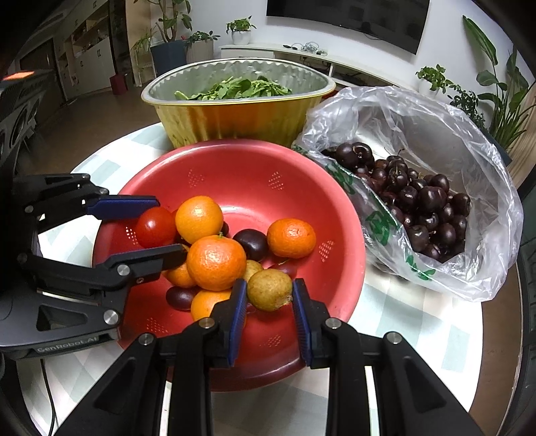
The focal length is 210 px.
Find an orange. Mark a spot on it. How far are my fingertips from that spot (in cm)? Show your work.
Where the fingertips would meet: at (270, 289), depth ≈ 12.9 cm
Orange: at (216, 259), depth ≈ 11.6 cm
Ahead = object depth − fingertip depth = 11.6 − 12.9 = -1.3 cm
Right of the fingertips ≈ -3.1 cm
Down from the fingertips ≈ -2.1 cm
Straight-line distance = √(ahead² + right² + down²) = √((-1.3)² + (-3.1)² + (-2.1)²) = 4.0 cm
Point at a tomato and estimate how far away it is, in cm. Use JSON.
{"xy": [155, 229], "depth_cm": 12.5}
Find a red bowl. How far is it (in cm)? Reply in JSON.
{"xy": [259, 182], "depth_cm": 19.2}
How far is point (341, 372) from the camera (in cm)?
5.1
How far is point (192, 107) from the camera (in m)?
0.146
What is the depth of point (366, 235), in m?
0.153
